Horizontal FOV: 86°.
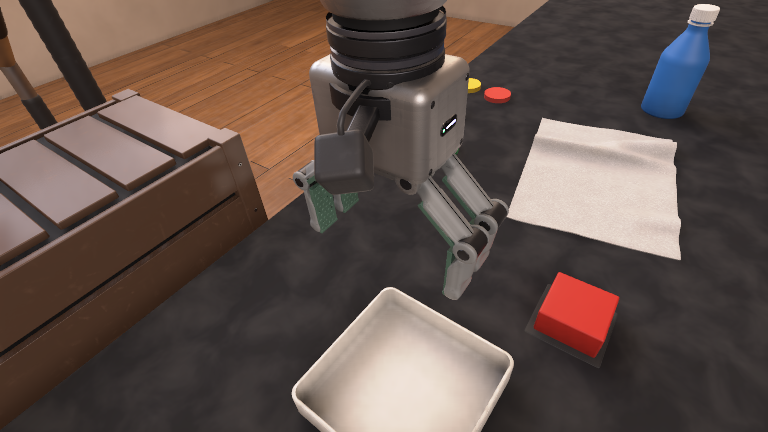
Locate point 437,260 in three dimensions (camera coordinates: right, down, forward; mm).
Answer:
(58, 48, 443)

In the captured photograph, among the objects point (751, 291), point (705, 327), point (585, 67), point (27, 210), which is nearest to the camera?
point (705, 327)

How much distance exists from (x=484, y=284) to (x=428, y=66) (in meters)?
0.27

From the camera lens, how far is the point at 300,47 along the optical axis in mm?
3107

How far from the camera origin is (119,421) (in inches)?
13.14

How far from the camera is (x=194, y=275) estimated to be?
0.53 m

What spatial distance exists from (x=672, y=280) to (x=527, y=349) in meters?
0.17

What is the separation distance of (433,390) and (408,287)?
0.358 feet

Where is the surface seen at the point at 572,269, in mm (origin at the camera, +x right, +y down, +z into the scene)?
(195, 55, 424)

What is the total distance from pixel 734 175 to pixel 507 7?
307.4cm

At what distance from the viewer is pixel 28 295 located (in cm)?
38.1

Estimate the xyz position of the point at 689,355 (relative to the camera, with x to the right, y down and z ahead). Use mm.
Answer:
(260, 119, 349)

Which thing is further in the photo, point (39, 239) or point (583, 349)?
point (39, 239)

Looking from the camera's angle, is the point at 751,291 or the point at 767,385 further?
the point at 751,291

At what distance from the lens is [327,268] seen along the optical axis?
443mm

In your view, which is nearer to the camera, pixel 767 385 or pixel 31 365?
pixel 767 385

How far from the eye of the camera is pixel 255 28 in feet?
11.47

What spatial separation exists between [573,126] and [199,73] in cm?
284.5

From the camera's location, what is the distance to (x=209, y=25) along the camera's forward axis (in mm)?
3625

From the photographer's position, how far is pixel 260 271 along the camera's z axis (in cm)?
44.5

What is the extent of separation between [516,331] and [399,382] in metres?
0.12

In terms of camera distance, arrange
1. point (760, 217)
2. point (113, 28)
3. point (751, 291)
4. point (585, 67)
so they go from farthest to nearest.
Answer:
point (113, 28)
point (585, 67)
point (760, 217)
point (751, 291)

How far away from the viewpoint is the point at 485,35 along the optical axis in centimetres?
308.8
